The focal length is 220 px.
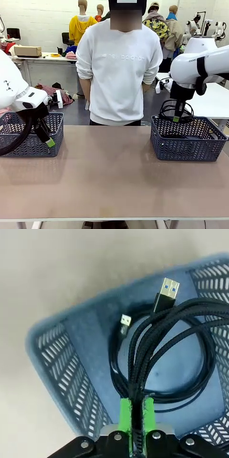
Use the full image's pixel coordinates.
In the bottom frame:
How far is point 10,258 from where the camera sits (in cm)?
28.6

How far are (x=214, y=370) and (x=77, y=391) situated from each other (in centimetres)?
22.9

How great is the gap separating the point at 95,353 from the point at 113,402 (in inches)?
3.49

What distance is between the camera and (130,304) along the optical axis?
0.310 m

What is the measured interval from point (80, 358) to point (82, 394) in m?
0.067

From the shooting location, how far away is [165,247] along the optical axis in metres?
0.291

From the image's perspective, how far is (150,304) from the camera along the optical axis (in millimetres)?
310

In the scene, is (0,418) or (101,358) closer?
(101,358)

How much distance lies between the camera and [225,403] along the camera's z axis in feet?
1.166

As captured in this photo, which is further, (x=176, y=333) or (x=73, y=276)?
(x=176, y=333)

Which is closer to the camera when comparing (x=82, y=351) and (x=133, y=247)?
(x=133, y=247)

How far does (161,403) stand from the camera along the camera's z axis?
13.63 inches

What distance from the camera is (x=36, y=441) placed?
0.376 metres

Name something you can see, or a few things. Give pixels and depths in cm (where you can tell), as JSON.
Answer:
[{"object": "basket", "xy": [62, 353], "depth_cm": 26.6}, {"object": "gold USB plug", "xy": [166, 294], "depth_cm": 14.3}, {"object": "braided cable", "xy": [207, 353]}]

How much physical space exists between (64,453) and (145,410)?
0.186 feet

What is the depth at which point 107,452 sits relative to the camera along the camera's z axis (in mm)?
89

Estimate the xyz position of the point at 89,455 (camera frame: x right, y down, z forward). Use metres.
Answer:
(-0.012, 0.051, 0.091)

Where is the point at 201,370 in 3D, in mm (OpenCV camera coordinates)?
(143, 45, 338)
